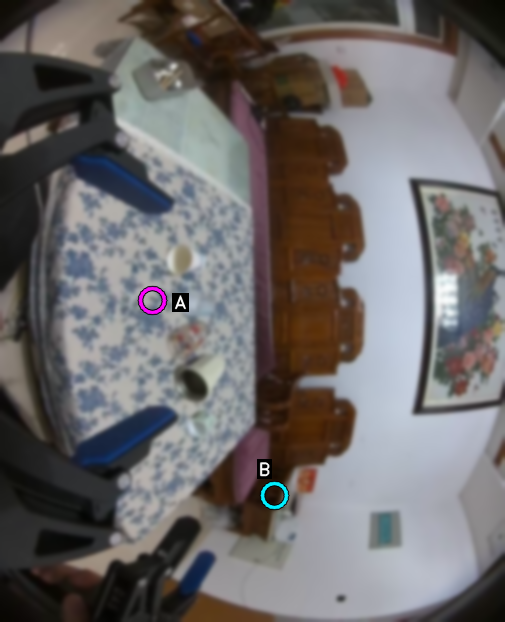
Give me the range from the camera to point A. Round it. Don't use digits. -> Forty-nine centimetres
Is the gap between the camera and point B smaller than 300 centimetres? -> Yes
